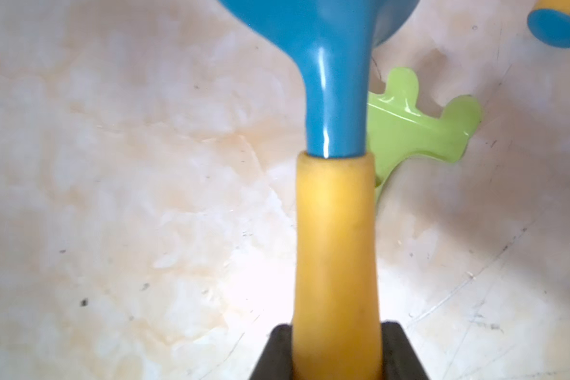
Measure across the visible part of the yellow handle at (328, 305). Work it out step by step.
Physical span ≈ 1.8 cm
Opposite edges: (294, 305), (377, 305)
Apparent span = 377 − 294 = 83 px
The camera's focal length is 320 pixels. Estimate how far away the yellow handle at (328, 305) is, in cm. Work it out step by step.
Distance = focal length × physical span / apparent span = 320 × 1.8 / 83 = 6.9 cm
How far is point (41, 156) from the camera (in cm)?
23.0
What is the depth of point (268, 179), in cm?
19.0
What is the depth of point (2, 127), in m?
0.240
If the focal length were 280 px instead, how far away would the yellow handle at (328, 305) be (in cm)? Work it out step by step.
Distance = focal length × physical span / apparent span = 280 × 1.8 / 83 = 6.1 cm
